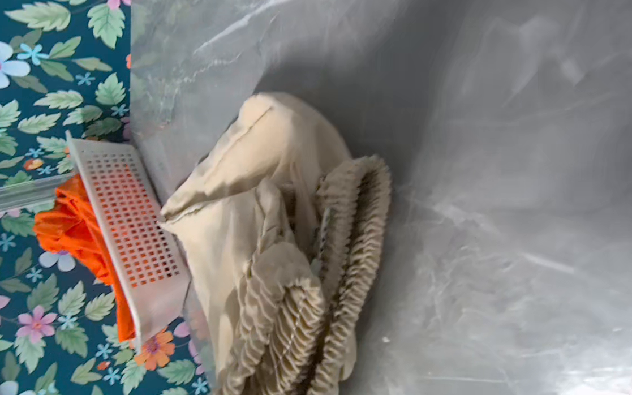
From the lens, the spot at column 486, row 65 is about 15.4 cm away.
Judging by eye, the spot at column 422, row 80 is 17.8 cm from the camera.
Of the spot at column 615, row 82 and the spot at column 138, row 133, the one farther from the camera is the spot at column 138, row 133.
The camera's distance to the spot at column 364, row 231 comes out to 17.5 cm.
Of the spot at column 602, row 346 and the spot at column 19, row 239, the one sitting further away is the spot at column 19, row 239.
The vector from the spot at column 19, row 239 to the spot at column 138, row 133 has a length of 39.2 cm.
